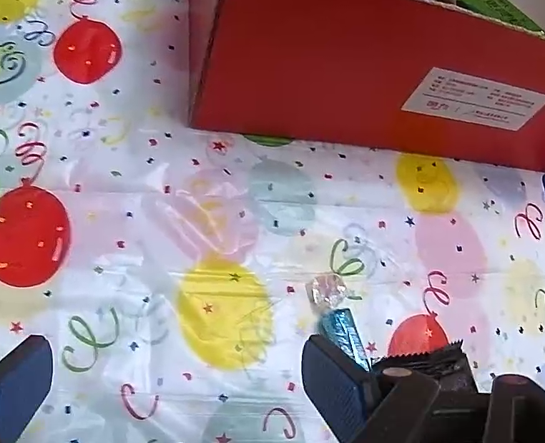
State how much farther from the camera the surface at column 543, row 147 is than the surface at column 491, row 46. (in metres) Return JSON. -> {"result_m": 0.084}
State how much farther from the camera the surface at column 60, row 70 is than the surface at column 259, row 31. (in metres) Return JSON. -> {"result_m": 0.055}
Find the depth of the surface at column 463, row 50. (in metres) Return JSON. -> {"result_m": 0.220}
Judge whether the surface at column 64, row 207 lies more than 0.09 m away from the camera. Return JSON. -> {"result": true}
